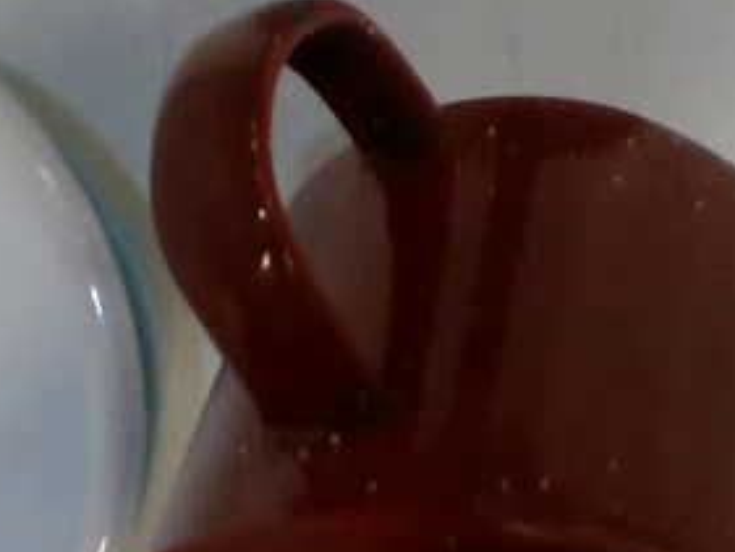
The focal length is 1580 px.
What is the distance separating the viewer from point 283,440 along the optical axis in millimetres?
139

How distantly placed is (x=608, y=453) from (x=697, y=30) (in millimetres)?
176

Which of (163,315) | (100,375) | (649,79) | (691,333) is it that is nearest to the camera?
(691,333)

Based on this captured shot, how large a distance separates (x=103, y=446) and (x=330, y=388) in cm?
14.4

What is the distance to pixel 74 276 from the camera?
27.2cm

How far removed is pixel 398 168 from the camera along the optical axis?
0.587 feet

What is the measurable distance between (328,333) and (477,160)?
0.048m

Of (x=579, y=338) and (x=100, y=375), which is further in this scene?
(x=100, y=375)

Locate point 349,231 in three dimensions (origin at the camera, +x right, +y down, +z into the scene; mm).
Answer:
(-2, -5, 170)

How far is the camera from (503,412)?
5.44 inches

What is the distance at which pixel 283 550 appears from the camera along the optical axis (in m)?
0.130

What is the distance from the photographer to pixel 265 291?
0.428ft

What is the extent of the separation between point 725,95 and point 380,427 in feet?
0.586

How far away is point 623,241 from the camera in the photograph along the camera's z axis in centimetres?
16.6

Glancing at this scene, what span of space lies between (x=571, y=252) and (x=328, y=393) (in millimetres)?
37

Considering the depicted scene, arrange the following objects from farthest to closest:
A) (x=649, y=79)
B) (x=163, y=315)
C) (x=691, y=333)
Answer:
(x=163, y=315) > (x=649, y=79) > (x=691, y=333)

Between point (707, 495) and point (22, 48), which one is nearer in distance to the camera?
point (707, 495)

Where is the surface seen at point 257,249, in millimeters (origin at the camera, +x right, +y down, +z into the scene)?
(-9, -2, 130)

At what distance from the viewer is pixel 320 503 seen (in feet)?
0.425

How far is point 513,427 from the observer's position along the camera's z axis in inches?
5.38

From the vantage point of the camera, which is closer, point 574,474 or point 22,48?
point 574,474

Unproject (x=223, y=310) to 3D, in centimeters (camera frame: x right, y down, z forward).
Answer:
(-1.2, 0.3, 13.2)

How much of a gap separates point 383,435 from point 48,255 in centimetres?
20.6
